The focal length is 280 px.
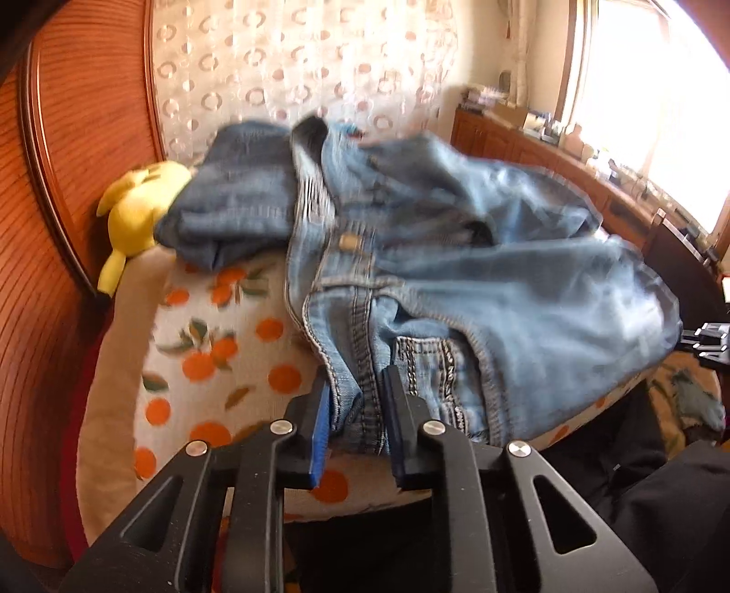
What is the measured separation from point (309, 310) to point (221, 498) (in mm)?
108

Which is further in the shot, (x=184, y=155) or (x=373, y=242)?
(x=184, y=155)

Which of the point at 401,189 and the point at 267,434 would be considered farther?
the point at 401,189

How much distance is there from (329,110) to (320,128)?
181.1 cm

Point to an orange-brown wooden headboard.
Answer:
(69, 137)

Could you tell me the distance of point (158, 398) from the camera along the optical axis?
147 mm

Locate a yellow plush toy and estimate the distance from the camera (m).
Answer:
[137, 205], 0.463 m

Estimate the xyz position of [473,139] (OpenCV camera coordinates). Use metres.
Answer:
(0.870, -1.261, 1.731)

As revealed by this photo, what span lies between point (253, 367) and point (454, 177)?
299 millimetres

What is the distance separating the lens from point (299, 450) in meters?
0.073

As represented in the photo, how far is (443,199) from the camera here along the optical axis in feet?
0.904

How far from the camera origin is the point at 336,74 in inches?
57.60

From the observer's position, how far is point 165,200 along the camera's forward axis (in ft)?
1.683

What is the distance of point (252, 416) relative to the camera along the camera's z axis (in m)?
0.151

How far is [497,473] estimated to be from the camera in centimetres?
6.3

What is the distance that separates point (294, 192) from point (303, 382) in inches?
6.63

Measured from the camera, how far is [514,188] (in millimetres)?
365

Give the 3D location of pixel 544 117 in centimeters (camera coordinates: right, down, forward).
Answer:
(128.0, -129.4, 128.8)

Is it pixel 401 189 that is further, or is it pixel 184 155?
pixel 184 155
